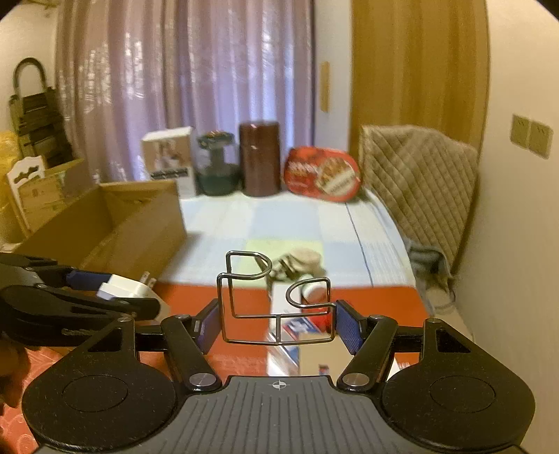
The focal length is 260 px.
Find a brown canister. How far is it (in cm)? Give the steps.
Location: (261, 153)
Endpoints: (240, 159), (280, 158)
Span in pixels = sqrt((280 - 240)^2 + (159 - 158)^2) = 40 px
Real span: about 10.3 cm
Depth = focal length * real span / span in pixels = 260 * 10.3 / 40 = 67.0 cm
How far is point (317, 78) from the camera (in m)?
1.230
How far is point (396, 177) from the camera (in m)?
0.684
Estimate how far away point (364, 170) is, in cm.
68.1
